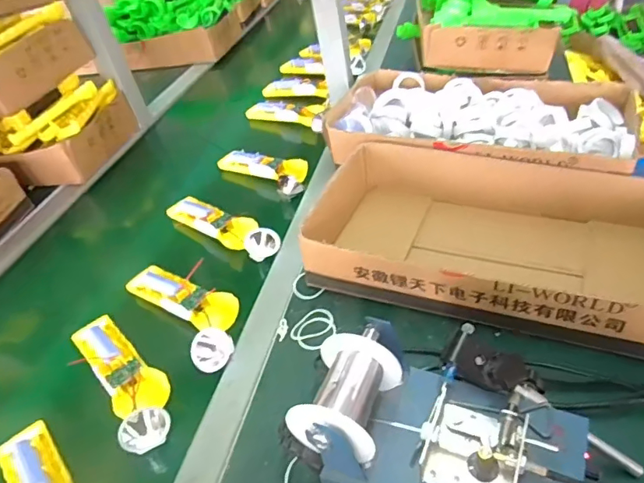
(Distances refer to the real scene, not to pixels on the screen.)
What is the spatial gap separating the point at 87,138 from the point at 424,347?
0.71 metres

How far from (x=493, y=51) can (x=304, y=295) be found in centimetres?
52.6

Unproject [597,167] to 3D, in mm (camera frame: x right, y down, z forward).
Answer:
(342, -91, 578)

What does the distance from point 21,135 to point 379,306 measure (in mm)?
701

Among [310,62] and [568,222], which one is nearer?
[568,222]

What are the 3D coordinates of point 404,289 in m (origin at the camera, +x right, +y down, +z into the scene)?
(0.090, 0.052, 0.524)

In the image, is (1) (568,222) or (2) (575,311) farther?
(1) (568,222)

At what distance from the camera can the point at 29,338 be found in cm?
84.9

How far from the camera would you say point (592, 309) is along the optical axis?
43.7 cm

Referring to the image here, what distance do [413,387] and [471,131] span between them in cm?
46.5

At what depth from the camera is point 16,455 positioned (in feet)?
1.58

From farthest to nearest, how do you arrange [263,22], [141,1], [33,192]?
[263,22], [141,1], [33,192]

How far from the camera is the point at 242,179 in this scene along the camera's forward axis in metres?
0.85

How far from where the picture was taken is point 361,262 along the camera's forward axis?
532 mm

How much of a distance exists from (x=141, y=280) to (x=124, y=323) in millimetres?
350

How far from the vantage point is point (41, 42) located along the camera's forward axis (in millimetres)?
838

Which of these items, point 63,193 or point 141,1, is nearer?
point 63,193

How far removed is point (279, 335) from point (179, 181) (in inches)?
24.22

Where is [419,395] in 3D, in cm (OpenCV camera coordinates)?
(8.2, 12.9, 40.5)

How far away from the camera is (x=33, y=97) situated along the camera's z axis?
0.85 meters

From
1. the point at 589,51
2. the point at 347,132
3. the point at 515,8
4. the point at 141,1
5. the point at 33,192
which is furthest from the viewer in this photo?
the point at 141,1

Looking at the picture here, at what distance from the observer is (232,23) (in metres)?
1.42

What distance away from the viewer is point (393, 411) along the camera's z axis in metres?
0.40
